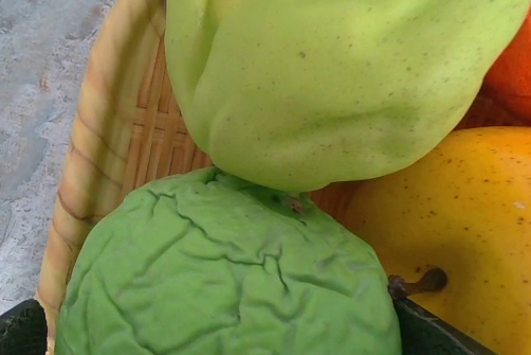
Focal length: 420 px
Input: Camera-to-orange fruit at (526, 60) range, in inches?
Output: 3.7
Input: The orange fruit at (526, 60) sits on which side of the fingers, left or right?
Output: right
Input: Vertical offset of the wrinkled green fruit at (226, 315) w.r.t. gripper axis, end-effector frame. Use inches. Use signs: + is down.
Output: -0.9
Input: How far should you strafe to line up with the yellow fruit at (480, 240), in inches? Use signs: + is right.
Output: +2.1
